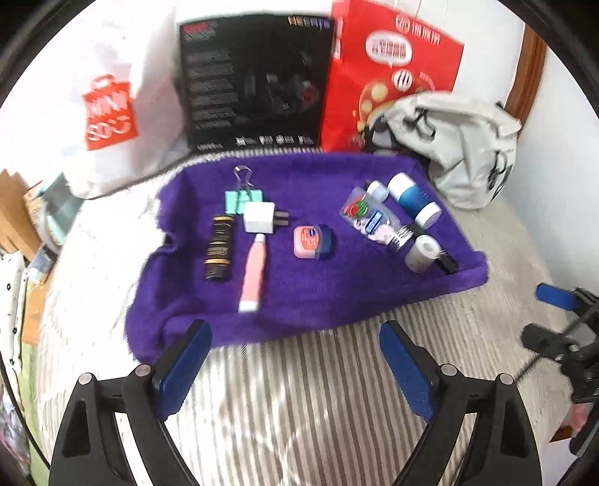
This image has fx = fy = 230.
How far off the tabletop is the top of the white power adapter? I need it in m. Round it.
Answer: approximately 0.03 m
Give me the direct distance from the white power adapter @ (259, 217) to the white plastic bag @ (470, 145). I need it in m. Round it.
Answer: approximately 0.31 m
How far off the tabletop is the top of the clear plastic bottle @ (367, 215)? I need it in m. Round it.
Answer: approximately 0.04 m
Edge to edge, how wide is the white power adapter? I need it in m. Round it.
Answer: approximately 0.03 m
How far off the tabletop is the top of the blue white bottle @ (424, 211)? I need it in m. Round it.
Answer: approximately 0.04 m
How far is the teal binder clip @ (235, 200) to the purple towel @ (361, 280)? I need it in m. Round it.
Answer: approximately 0.16 m
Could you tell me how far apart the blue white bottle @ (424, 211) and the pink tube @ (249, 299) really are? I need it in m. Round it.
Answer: approximately 0.22 m
